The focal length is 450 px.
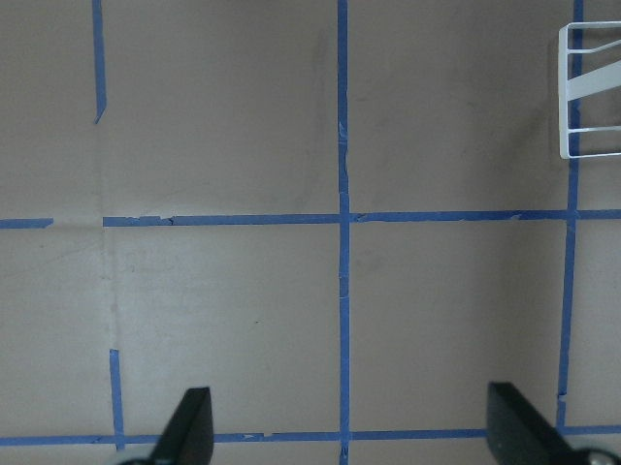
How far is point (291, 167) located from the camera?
0.464 m

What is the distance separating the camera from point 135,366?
19.09 inches

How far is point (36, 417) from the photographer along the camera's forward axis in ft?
1.607

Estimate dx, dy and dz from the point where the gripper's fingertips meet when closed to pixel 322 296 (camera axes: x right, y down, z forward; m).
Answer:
(-0.001, 0.011, 0.318)

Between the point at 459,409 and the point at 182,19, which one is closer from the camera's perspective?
the point at 182,19

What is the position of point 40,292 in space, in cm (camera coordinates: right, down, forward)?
(-28.7, 6.3, 47.5)

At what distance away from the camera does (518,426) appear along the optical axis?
12.2 cm

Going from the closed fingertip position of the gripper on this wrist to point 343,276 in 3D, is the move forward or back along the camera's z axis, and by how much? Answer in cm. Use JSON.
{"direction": "forward", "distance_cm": 31.6}

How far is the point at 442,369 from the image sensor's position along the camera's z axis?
1.602 ft

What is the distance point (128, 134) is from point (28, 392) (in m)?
0.301

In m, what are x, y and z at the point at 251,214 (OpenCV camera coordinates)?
(-0.063, -0.019, 0.469)

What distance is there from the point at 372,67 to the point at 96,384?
0.443 m

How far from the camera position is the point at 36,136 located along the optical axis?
45.8 cm

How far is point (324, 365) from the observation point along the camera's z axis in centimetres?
48.7

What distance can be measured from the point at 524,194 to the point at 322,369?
0.925ft

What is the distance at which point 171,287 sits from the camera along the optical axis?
0.476 meters

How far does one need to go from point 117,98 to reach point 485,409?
50.9 centimetres

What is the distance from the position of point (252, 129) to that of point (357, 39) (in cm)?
13.8

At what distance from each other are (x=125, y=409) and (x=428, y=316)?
0.343 m

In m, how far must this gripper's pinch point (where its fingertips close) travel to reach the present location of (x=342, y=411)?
0.360

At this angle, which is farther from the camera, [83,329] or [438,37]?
[83,329]

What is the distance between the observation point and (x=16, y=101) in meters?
0.454

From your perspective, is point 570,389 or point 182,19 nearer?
point 182,19

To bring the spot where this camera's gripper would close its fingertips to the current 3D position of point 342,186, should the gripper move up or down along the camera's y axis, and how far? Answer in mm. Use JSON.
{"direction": "up", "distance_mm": 105}

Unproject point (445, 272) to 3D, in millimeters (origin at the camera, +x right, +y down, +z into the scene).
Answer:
(141, 42, 477)
